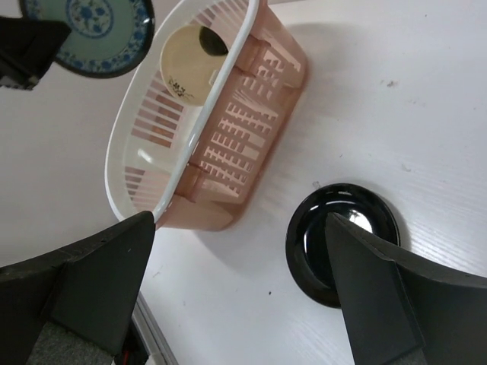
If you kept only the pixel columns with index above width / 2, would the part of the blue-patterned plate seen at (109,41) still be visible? no
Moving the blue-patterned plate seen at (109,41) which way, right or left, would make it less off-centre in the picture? right
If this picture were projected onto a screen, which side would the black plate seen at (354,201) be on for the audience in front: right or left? right
